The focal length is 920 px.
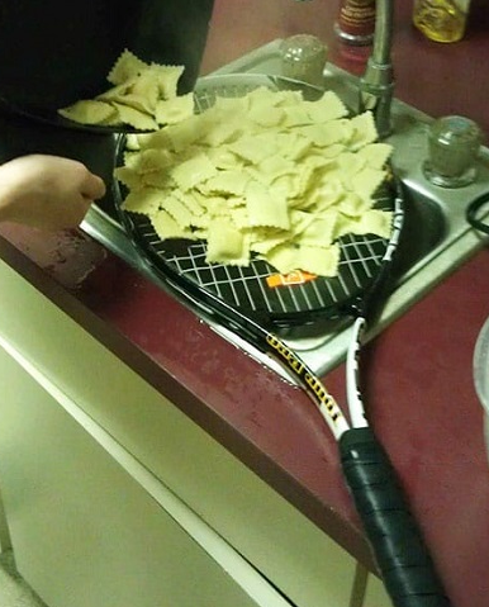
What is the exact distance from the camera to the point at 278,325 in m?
0.72

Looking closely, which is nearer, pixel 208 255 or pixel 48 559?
pixel 208 255

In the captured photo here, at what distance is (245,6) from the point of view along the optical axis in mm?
1108

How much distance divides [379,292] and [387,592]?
0.25m

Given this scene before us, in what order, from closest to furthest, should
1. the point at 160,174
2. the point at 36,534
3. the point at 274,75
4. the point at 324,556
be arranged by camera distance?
the point at 324,556 → the point at 160,174 → the point at 274,75 → the point at 36,534

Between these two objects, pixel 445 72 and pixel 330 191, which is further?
pixel 445 72

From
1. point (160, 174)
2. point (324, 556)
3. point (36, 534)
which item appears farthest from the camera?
point (36, 534)

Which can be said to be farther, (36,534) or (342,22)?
(36,534)

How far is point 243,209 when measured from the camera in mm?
782

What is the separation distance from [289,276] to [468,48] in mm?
441

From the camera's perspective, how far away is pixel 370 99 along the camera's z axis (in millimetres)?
893

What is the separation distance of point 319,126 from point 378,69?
3.4 inches

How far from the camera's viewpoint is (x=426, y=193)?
86 centimetres

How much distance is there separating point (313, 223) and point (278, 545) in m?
0.27

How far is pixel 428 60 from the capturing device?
1024 millimetres

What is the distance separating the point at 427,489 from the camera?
2.03ft

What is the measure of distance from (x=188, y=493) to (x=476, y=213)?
36cm

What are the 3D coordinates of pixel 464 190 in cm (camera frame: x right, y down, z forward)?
(21, -11, 86)

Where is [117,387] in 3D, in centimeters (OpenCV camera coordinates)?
(-11, 7, 82)

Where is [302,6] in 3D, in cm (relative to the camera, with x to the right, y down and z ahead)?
(7, -36, 111)

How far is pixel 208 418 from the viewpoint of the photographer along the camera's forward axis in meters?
0.68

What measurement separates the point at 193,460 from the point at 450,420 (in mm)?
233

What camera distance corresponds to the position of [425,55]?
3.38 ft
